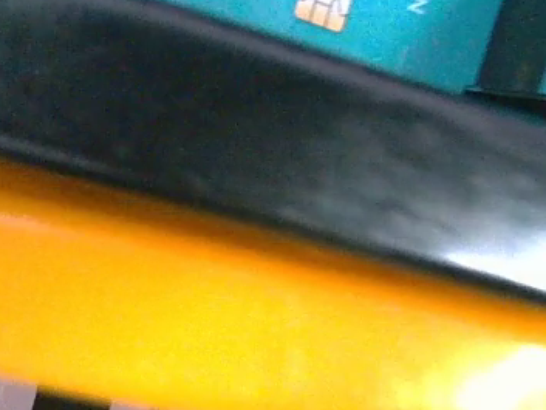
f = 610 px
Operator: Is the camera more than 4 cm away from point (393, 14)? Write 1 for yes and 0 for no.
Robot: 1
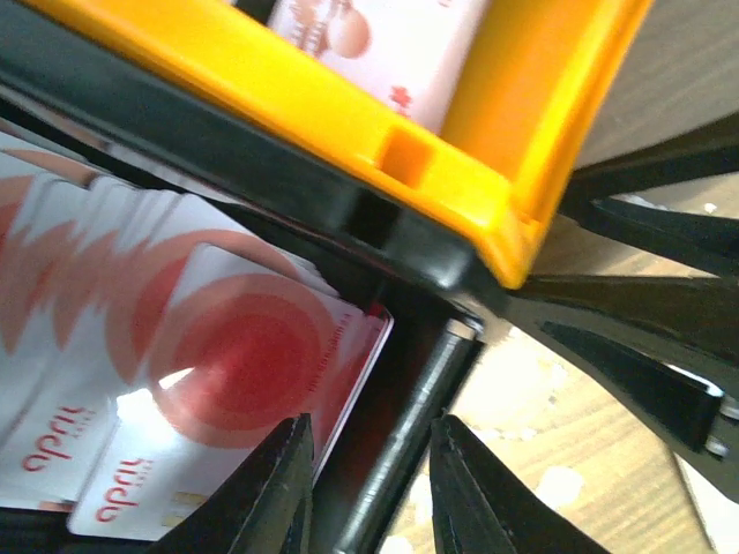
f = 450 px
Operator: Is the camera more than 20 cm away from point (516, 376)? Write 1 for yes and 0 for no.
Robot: 0
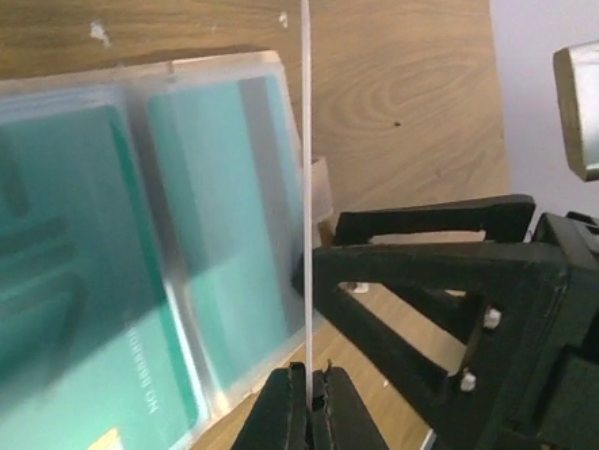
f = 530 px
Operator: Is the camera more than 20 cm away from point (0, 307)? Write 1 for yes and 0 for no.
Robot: 0
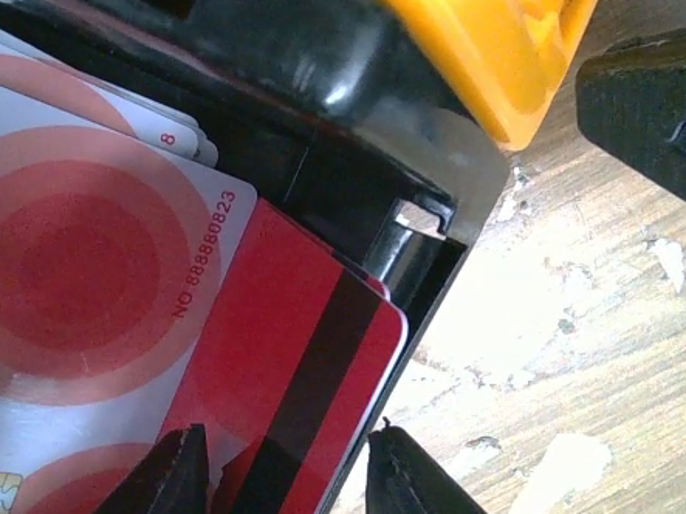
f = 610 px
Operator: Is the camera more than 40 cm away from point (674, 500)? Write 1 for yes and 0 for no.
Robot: 0
